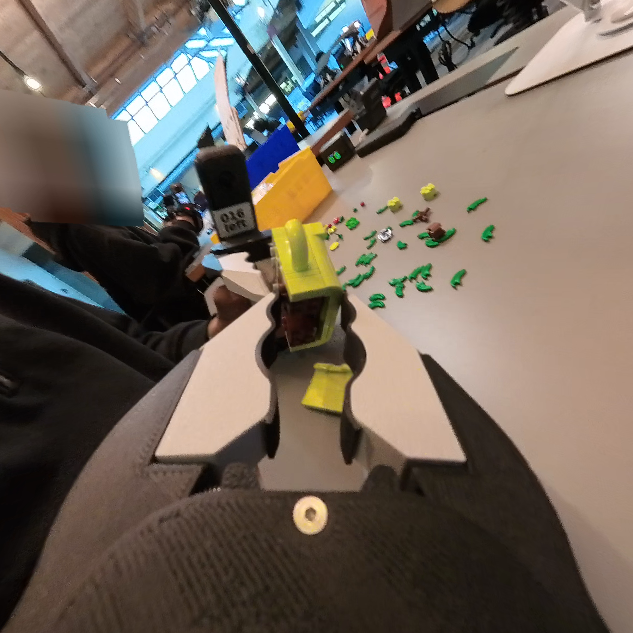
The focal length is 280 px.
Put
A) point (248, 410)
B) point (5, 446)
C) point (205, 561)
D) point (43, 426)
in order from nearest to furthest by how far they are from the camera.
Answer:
point (205, 561) < point (248, 410) < point (5, 446) < point (43, 426)

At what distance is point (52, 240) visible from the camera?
0.939m

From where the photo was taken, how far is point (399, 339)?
99 mm

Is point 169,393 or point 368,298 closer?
point 169,393

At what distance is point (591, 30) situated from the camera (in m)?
0.341

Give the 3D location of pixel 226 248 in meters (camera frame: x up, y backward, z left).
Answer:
(0.062, -0.259, 0.082)

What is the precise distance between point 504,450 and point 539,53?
57.4 centimetres

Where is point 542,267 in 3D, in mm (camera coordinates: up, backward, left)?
(32, -191, -150)

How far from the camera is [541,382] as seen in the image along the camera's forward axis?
0.489 ft

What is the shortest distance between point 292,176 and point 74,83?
21.540ft

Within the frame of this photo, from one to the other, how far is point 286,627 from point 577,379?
0.167 m

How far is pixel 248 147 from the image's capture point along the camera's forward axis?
117.7 cm

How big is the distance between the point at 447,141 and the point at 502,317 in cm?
35.2

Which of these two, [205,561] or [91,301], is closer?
[205,561]

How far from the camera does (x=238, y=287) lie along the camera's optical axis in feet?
0.655

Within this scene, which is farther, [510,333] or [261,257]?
[261,257]

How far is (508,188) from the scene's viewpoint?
10.39 inches

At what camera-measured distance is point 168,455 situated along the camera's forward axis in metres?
0.062

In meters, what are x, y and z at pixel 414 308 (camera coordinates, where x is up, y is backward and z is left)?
(0.007, -0.244, -0.084)

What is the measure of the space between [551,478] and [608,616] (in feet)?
0.137

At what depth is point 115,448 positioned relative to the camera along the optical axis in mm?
64

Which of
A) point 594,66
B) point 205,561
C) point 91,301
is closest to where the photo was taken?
point 205,561

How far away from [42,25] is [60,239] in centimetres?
453.1
